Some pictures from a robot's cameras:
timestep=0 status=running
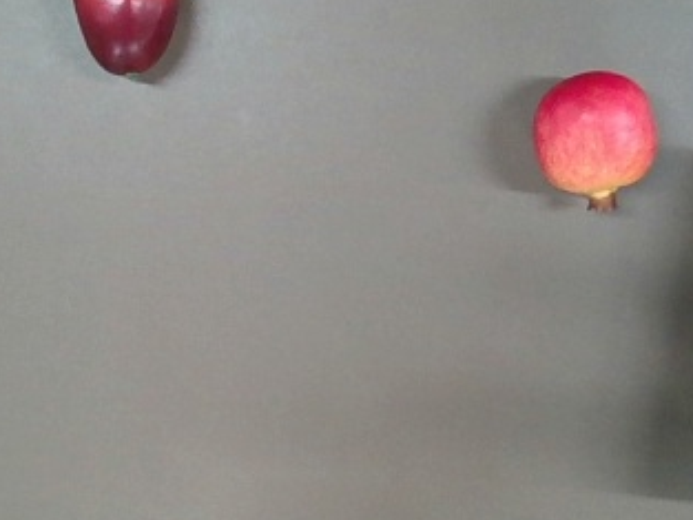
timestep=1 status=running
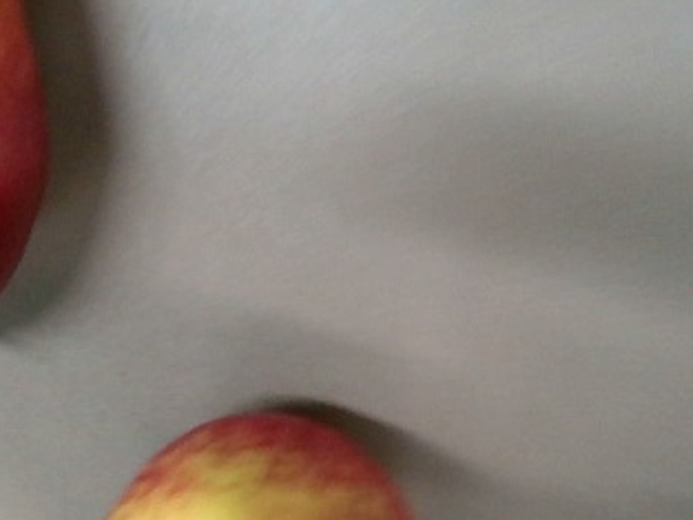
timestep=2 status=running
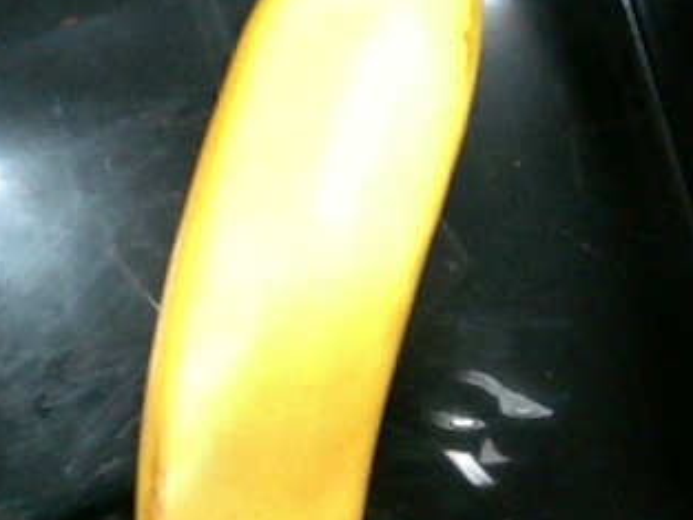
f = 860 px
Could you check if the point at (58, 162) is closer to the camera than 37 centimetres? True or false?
True.
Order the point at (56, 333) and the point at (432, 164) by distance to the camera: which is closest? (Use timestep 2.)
The point at (432, 164).
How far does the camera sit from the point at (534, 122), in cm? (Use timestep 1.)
18.4 centimetres.
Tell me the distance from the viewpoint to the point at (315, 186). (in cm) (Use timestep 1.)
19.6 centimetres.
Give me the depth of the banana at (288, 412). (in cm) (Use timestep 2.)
11.8 centimetres.
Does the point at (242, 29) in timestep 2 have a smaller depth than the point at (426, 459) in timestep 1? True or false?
True.
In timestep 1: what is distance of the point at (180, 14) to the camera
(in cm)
19.3 centimetres.
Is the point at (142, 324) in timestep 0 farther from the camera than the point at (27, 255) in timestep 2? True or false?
True.
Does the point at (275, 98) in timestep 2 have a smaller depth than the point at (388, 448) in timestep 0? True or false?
True.
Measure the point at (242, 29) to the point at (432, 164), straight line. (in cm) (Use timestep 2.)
4.9 centimetres.
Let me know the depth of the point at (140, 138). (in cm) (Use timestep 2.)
15.0 centimetres.
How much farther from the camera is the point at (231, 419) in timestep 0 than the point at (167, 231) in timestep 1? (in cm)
42.9 centimetres.
